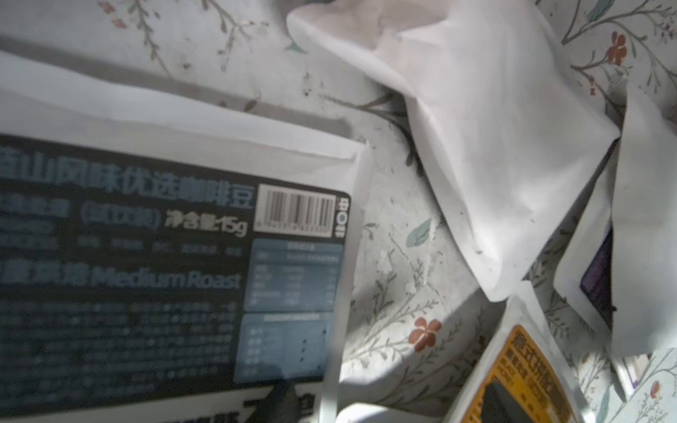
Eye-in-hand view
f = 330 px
Q1. Quick check: how far is the point at (39, 44) from the point at (600, 21)?
[A] 8.1 in
[B] 5.3 in
[C] 19.2 in
[D] 12.5 in
A1. [A]

Q2. What's the distance from my viewpoint to the point at (187, 135)?
[A] 33.7 in
[B] 16.2 in
[C] 7.8 in
[D] 3.7 in
A2. [D]

Q3. What distance separates the point at (474, 167) from the camera?
[A] 6.3 in
[B] 4.2 in
[C] 2.8 in
[D] 9.5 in
A3. [B]

Q4. Camera-to-point at (215, 346) range?
[A] 9.6 in
[B] 5.9 in
[C] 3.6 in
A4. [C]

Q5. Identify the one closer to the camera: the point at (600, 21) or the point at (514, 117).
[A] the point at (514, 117)
[B] the point at (600, 21)
A5. [A]

Q6. From where this photo was taken, how far away is the point at (216, 393)?
[A] 6.8 in
[B] 3.7 in
A6. [B]

Q7. Estimate depth: the point at (39, 44).
[A] 17.9 in
[B] 10.3 in
[C] 3.4 in
[D] 5.9 in
A7. [C]

